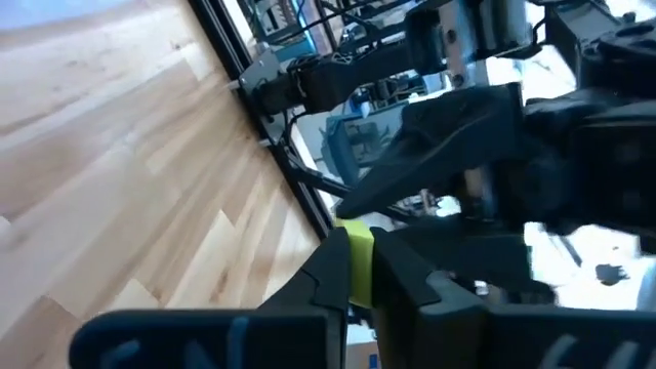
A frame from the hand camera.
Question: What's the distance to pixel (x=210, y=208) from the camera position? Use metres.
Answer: 0.391 m

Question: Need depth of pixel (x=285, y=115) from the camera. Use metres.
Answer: 0.595 m

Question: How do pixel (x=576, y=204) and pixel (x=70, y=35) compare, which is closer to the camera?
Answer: pixel (x=576, y=204)

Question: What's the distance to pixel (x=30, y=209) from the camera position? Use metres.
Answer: 0.215 m

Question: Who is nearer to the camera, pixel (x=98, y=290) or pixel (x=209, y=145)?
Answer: pixel (x=98, y=290)

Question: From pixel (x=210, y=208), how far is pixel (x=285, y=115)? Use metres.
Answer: 0.263 m

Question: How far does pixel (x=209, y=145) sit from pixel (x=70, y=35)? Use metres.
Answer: 0.176 m

